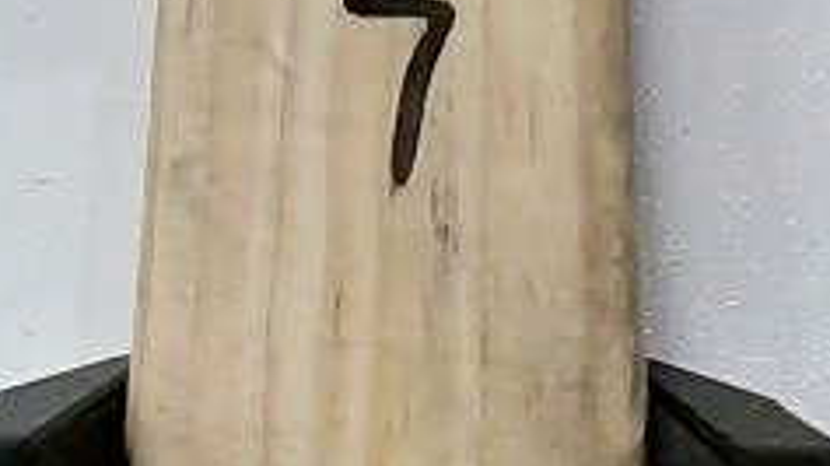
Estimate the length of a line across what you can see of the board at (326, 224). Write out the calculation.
True span ~ 4.1 cm
Endpoints: (148, 224), (632, 224)
Apparent span = 632 - 148 = 484 px
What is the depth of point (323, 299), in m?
0.086
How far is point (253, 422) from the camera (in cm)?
8.3
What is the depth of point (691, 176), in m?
0.117
